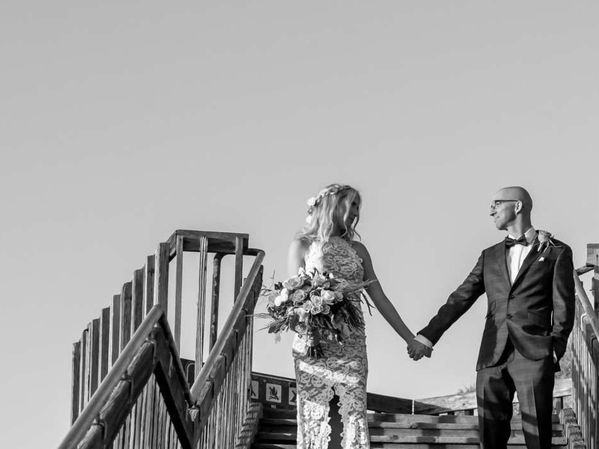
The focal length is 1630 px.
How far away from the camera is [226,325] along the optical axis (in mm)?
10442

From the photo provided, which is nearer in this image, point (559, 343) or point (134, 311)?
point (559, 343)

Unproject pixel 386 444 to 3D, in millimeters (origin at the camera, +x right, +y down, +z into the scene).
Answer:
(564, 1431, 10580)

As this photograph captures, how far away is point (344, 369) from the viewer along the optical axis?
925 centimetres

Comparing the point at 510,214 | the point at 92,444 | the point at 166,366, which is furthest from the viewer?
the point at 510,214

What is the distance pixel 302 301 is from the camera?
363 inches

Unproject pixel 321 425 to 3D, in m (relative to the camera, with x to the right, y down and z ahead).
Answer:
(0.12, 1.13, 9.19)

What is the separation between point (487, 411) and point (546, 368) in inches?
16.1

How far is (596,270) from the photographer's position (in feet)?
35.2

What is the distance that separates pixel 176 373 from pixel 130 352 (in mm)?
885

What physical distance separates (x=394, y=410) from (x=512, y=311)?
7.48m

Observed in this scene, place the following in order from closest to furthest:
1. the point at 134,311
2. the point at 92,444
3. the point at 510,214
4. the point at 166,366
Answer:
1. the point at 92,444
2. the point at 166,366
3. the point at 510,214
4. the point at 134,311

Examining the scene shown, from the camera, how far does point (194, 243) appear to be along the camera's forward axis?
1157 centimetres

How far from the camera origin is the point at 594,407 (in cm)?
957

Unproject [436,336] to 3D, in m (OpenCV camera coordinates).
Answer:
(0.80, 0.66, 9.52)

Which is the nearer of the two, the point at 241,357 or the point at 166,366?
the point at 166,366

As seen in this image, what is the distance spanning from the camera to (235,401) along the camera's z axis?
10.4 meters

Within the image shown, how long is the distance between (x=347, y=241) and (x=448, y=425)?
6.29ft

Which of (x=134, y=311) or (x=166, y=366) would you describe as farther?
(x=134, y=311)

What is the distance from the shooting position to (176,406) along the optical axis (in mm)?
8116

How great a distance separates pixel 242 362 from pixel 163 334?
2942 mm

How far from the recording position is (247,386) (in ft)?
35.8

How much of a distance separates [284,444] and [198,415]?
7.03ft
